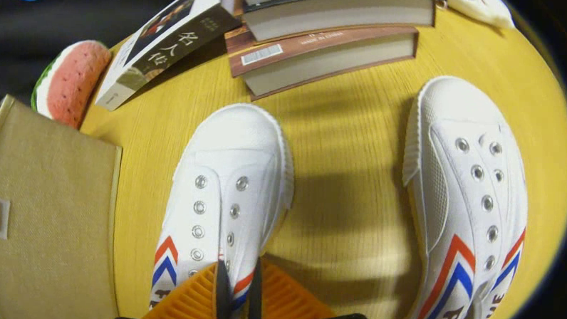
What is the depth value of the spot at pixel (142, 95)?
About 29.2 cm from the camera.
beige fabric storage box visible? Answer yes or no.
yes
The spot at pixel (252, 238) — depth?
About 12.7 cm from the camera.
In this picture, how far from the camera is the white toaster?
I don't see any white toaster in this image.
Would you say the yellow wooden table at pixel (348, 142) sits under 10 cm away from the camera? Answer yes or no.
no
